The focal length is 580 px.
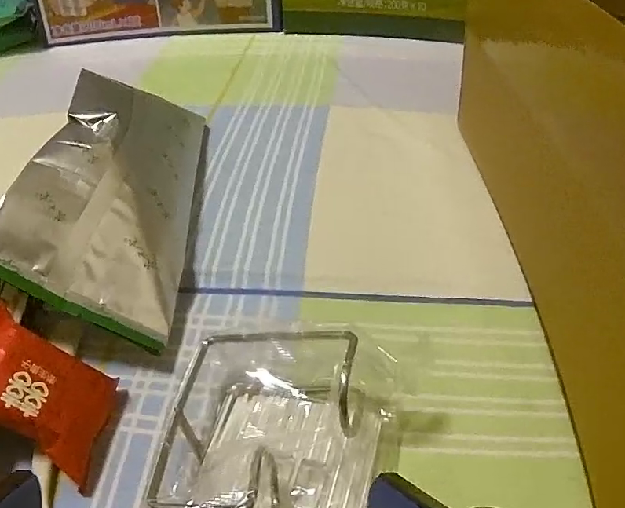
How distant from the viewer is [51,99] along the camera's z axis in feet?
1.347

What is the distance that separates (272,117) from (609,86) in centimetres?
24.1

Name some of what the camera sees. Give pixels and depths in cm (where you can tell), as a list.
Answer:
- wire hook (269, 464)
- silver foil bag (104, 221): 22.1 cm
- red candy packet (26, 393): 16.8 cm

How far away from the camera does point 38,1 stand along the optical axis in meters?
0.471

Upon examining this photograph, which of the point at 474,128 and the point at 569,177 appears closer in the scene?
the point at 569,177

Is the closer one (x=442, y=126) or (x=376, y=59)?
(x=442, y=126)

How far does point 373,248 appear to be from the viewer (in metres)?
0.276

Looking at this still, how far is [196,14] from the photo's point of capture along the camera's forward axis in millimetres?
488

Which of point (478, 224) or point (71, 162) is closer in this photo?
point (71, 162)

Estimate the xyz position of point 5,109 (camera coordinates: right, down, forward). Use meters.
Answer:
(-0.231, -0.120, 0.404)

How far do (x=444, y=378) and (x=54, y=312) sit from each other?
0.157m

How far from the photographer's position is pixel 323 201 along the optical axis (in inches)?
11.95

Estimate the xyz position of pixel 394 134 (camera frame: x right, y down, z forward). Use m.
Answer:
(0.052, -0.074, 0.360)

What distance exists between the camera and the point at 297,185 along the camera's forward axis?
0.314 m

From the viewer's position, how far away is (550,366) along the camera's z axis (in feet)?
0.736

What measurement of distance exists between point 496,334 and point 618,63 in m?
0.122

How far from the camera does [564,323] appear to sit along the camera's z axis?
0.700ft

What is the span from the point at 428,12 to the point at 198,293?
35.4cm
